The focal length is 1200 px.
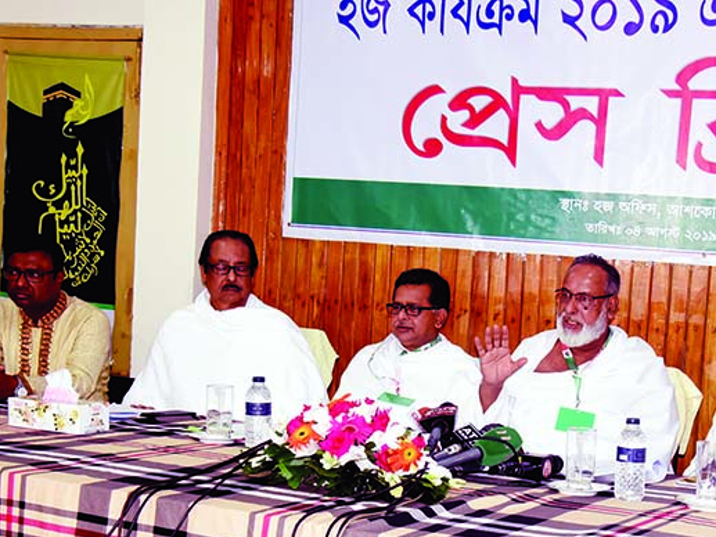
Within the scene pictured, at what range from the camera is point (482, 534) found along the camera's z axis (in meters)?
2.62

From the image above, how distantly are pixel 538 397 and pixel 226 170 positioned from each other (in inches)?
90.8

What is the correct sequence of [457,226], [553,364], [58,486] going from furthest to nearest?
[457,226]
[553,364]
[58,486]

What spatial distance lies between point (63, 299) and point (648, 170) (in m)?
2.53

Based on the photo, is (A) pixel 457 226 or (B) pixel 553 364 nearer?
(B) pixel 553 364

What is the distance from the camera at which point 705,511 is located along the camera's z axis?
116 inches

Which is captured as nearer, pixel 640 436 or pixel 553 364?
pixel 640 436

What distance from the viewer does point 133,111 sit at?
6.02 m

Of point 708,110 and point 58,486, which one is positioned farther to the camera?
point 708,110

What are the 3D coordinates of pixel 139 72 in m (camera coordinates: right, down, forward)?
(-1.08, -0.97, 5.99)

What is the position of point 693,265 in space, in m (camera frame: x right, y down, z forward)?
(1.38, -0.01, 4.93)

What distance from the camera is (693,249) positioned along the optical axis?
16.1 feet

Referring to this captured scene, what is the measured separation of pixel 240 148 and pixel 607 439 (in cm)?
265

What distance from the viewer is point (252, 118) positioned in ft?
19.2

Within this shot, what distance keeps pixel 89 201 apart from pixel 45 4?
104cm

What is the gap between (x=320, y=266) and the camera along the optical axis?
5732 mm

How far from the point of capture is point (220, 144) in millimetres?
5896

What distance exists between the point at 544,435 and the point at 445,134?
1739 mm

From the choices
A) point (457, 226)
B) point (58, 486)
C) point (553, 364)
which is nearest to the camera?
point (58, 486)

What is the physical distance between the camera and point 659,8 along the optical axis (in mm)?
4938

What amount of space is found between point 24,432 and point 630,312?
2594 mm

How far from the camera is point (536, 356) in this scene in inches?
173

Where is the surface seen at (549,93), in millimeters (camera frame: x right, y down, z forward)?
(826, -757, 5174)
